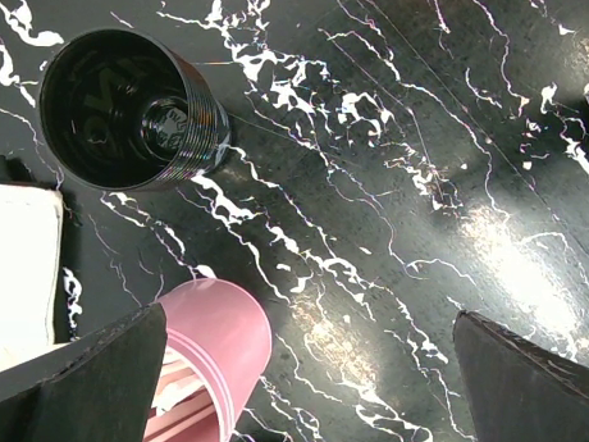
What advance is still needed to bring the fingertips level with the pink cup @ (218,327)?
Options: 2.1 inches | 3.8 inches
3.8 inches

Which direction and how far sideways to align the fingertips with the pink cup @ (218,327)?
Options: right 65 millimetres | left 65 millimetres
left 65 millimetres

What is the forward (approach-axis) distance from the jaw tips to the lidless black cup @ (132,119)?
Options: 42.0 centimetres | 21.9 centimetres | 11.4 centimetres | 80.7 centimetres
21.9 centimetres

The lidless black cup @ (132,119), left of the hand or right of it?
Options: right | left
left

